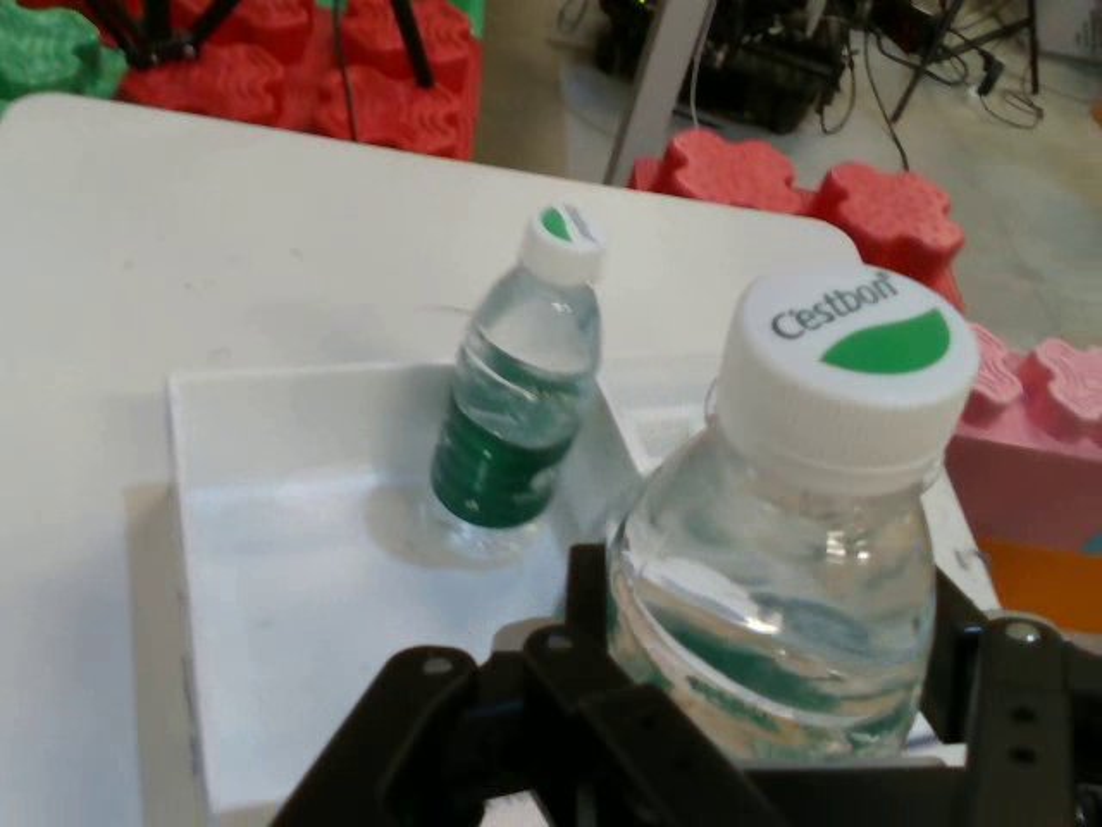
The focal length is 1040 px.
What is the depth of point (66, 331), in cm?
55.2
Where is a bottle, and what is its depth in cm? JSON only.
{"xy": [529, 352], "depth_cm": 40.4}
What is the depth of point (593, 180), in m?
1.745
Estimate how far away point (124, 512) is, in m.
0.483
